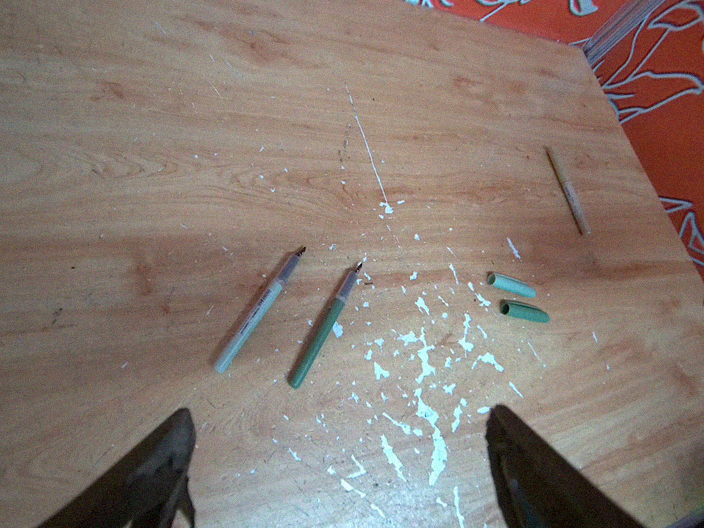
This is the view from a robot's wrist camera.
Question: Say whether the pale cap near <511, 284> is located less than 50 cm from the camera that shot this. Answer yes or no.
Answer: yes

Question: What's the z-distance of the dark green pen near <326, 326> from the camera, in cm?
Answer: 26.6 cm

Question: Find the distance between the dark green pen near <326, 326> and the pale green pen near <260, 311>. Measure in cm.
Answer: 5.9 cm

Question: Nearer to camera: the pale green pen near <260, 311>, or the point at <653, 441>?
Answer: the pale green pen near <260, 311>

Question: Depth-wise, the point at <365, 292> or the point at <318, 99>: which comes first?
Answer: the point at <365, 292>

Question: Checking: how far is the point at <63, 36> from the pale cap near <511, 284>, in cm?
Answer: 52.7 cm

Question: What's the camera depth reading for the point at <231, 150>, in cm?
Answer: 29.5 cm

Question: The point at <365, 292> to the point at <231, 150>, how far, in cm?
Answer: 19.3 cm

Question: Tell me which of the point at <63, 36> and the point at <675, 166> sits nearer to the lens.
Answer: the point at <63, 36>

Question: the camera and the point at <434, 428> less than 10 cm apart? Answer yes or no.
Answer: no

